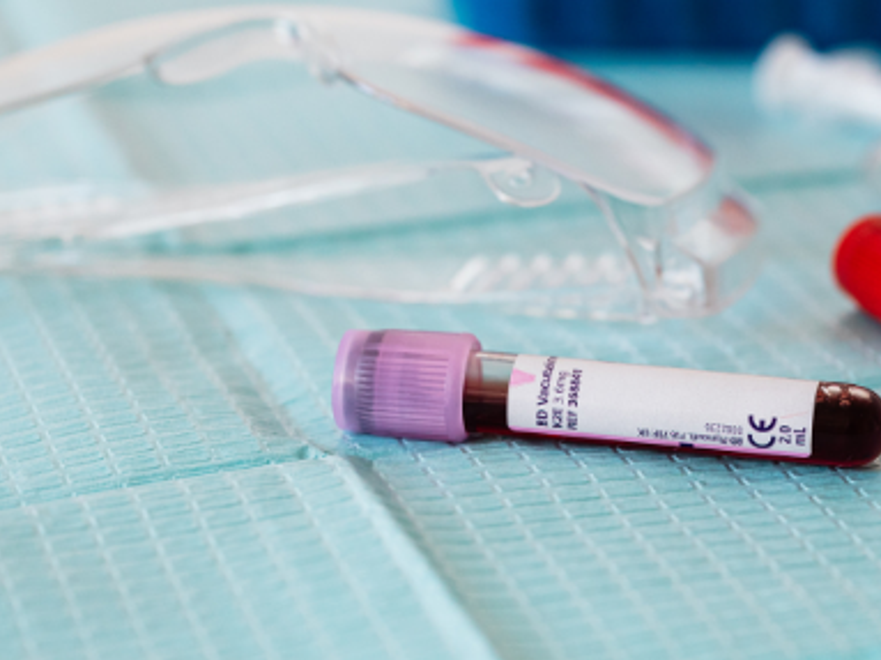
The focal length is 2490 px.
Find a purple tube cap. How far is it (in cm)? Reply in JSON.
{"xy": [403, 382], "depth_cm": 35.8}
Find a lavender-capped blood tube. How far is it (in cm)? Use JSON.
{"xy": [594, 403], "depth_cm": 35.4}
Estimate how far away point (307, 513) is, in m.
0.34
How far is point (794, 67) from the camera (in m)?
0.49
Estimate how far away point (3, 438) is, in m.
0.36
